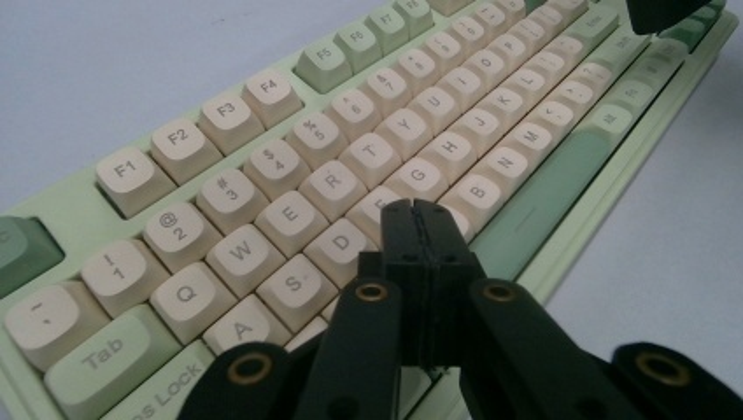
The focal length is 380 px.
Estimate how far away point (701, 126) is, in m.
0.20
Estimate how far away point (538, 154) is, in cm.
14.6
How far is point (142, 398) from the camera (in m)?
0.09
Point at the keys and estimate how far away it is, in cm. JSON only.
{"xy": [333, 188], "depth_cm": 13.0}
